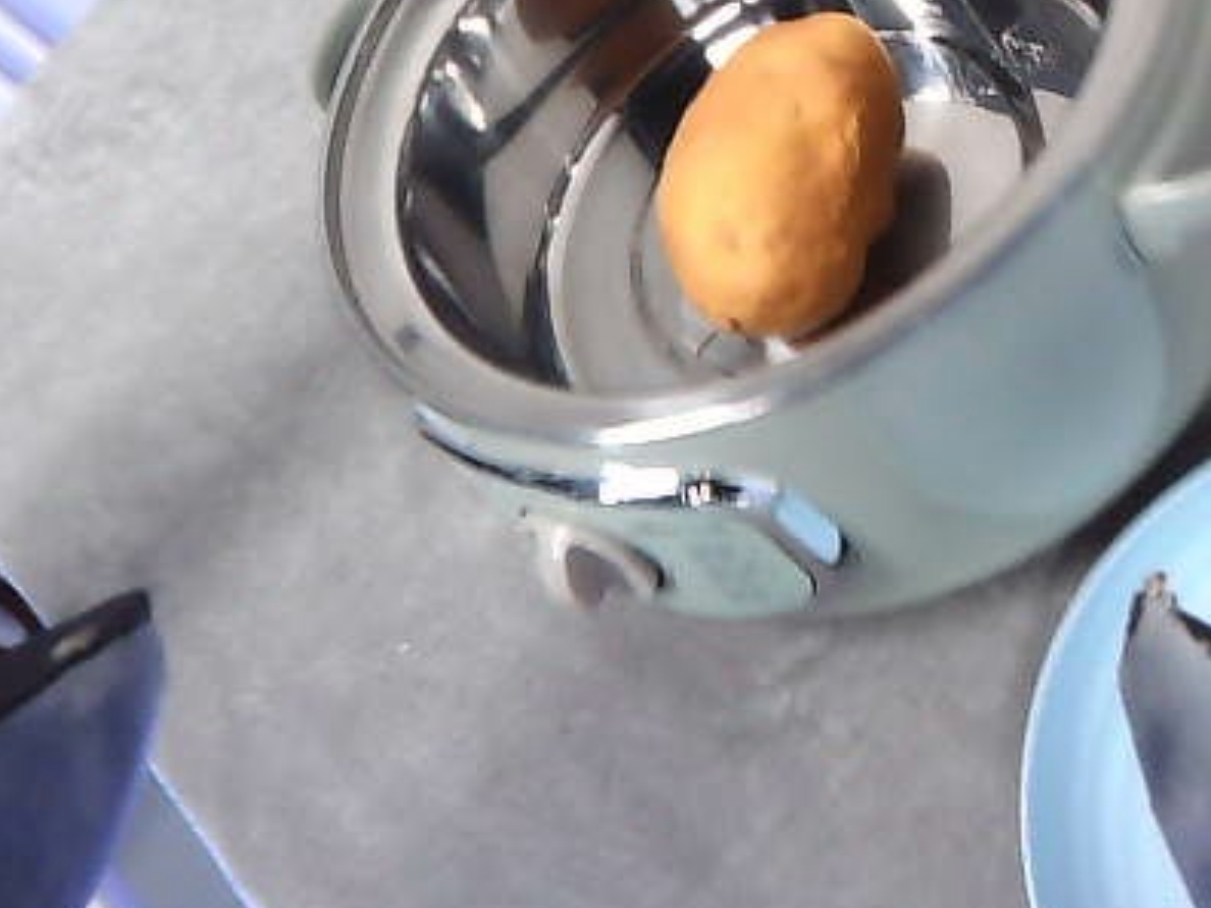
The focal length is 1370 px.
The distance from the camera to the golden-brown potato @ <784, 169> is 36.0cm.
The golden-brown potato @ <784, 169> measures 6.4cm across.
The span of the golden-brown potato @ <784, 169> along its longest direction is 9.4cm.
